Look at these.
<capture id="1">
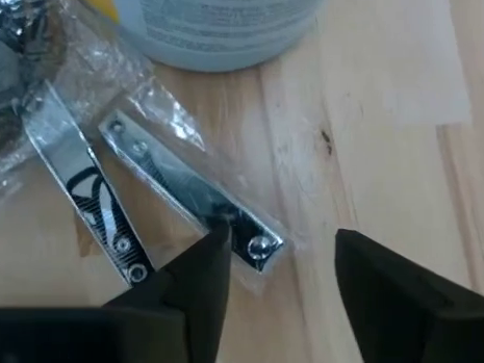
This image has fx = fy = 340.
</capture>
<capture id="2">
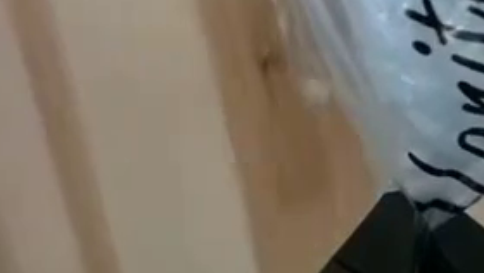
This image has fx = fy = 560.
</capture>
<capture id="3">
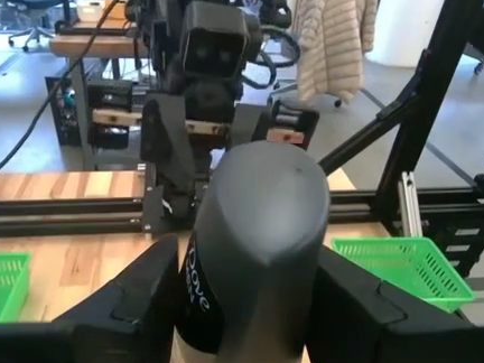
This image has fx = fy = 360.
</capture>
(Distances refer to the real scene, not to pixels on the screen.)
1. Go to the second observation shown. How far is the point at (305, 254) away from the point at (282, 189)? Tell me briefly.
roughly 2.0 centimetres
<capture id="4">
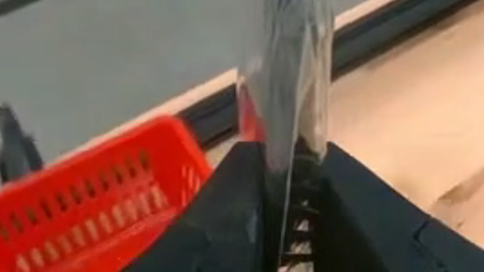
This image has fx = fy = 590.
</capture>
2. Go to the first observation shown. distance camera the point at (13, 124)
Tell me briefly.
10.8 centimetres or so.
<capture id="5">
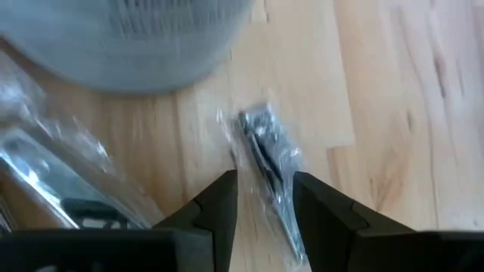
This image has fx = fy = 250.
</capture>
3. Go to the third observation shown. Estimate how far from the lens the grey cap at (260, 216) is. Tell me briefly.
7.1 centimetres, roughly.
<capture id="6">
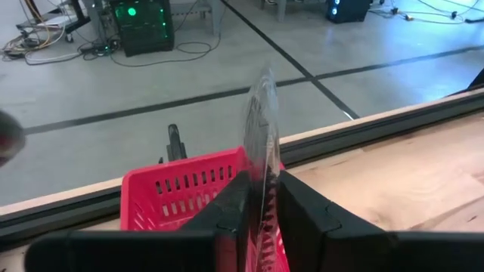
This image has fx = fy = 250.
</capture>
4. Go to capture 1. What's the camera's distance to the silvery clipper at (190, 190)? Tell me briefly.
Its depth is about 13.0 centimetres.
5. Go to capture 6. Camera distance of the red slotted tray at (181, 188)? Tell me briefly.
It's 18.9 centimetres away.
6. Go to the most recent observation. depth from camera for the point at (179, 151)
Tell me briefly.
21.2 centimetres or so.
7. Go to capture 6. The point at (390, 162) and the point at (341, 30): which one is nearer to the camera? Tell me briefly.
The point at (390, 162) is nearer.
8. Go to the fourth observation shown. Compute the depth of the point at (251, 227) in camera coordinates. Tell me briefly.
It's about 7.4 centimetres away.
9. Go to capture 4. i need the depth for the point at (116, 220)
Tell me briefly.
Roughly 28.7 centimetres.
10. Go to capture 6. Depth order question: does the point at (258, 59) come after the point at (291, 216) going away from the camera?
yep
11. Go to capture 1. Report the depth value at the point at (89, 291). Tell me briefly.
12.4 centimetres or so.
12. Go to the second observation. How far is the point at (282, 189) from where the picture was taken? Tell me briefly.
Roughly 15.0 centimetres.
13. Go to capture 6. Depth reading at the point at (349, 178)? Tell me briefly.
I'd say 24.8 centimetres.
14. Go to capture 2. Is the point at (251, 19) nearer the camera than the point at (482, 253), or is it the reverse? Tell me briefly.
The point at (482, 253) is closest.
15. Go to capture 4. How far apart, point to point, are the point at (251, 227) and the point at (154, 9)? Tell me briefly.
Approximately 173.2 centimetres.
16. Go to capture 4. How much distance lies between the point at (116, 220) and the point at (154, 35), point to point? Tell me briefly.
Best guess: 143.7 centimetres.
